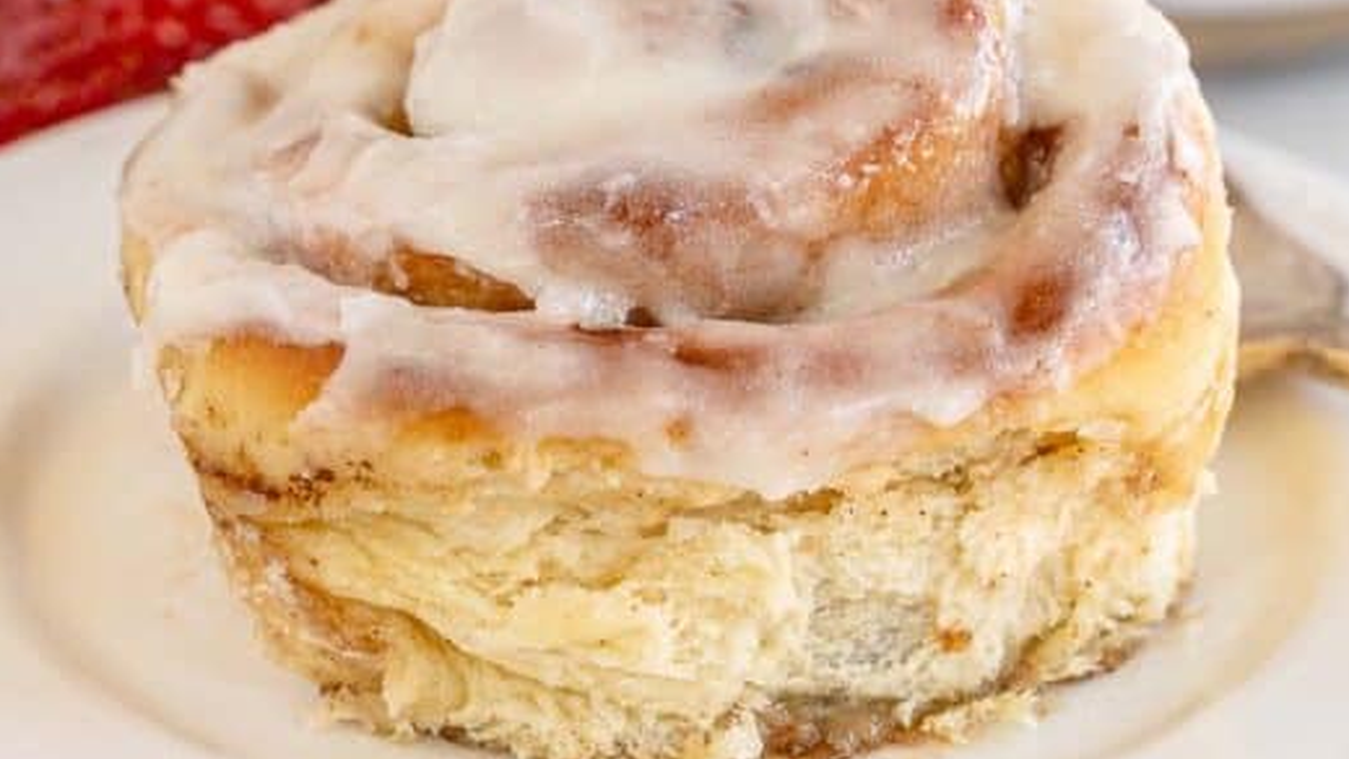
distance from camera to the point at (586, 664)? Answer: Maybe 428 millimetres.
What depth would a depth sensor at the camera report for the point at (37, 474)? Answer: Estimated at 468 millimetres.
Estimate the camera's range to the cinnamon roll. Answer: The depth is 432 millimetres.
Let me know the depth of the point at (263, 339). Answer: Roughly 428 millimetres.
